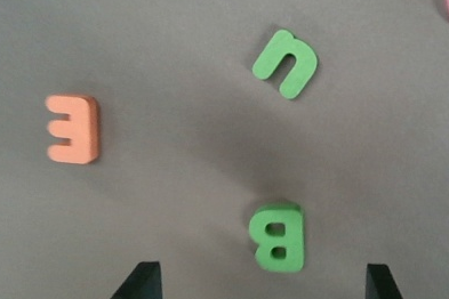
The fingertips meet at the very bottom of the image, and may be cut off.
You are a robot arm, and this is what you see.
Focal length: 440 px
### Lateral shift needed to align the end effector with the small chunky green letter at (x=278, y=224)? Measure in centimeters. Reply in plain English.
Looks like 0.4 centimeters right.

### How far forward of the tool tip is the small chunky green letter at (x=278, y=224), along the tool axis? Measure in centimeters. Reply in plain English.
5.0 centimeters.

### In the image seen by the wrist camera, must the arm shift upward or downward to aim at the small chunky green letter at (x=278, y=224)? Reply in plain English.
Go up.

